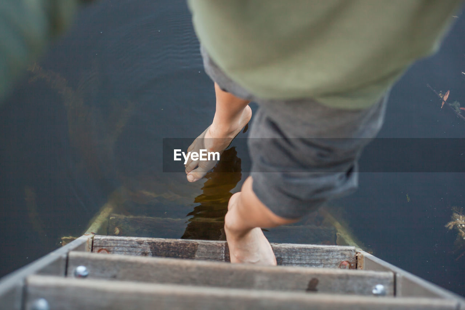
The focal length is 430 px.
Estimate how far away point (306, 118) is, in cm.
60.6
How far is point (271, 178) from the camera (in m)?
0.676
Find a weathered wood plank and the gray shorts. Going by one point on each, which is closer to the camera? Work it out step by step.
Weathered wood plank: at (230, 275), depth ≈ 71.3 cm
Gray shorts: at (302, 147), depth ≈ 62.7 cm
Depths: 62.7 < 71.3
Closer to the camera: gray shorts
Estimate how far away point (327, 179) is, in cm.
65.1
